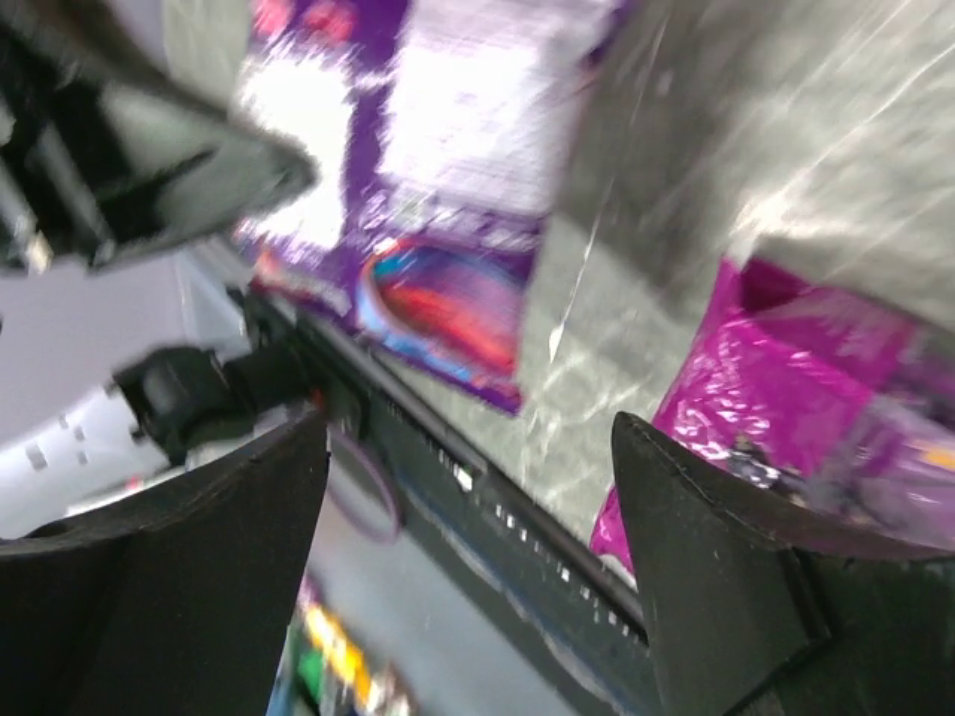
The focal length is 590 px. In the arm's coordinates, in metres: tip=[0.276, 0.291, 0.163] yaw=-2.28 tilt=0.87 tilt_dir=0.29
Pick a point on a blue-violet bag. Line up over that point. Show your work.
Blue-violet bag: at (448, 224)
Spot straight below the gripper: (733, 289)
Offset right in the image ≈ -0.053 m
Offset up in the image ≈ 0.036 m
Image right, in the arm's axes = (cos(yaw), sin(yaw)) = (cos(-2.28), sin(-2.28)) = (-0.651, -0.759)
Image up, in the arm's axes = (-sin(yaw), cos(yaw)) = (0.759, -0.651)
Move = offset right × image right + offset up × image up = -0.053 × (-0.651, -0.759) + 0.036 × (0.759, -0.651) = (0.062, 0.017) m
Goal = tip + move = (0.276, 0.291) + (0.062, 0.017) = (0.338, 0.308) m
Length of the move = √(0.062² + 0.017²) = 0.064 m
Lined up before moving (within 0.02 m)? 0.064 ≥ 0.02, so no
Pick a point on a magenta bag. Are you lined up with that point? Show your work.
Magenta bag: at (806, 388)
Spot straight below the gripper: (733, 289)
Offset right in the image ≈ 0.052 m
Offset up in the image ≈ -0.004 m
Image right, in the arm's axes = (cos(yaw), sin(yaw)) = (cos(-2.28), sin(-2.28)) = (-0.651, -0.759)
Image up, in the arm's axes = (-sin(yaw), cos(yaw)) = (0.759, -0.651)
Move = offset right × image right + offset up × image up = 0.052 × (-0.651, -0.759) + (-0.004) × (0.759, -0.651) = (-0.037, -0.037) m
Goal = tip + move = (0.276, 0.291) + (-0.037, -0.037) = (0.239, 0.254) m
Length of the move = √((-0.037)² + (-0.037)²) = 0.052 m
Lined up (within 0.02 m)? 0.052 ≥ 0.02, so no
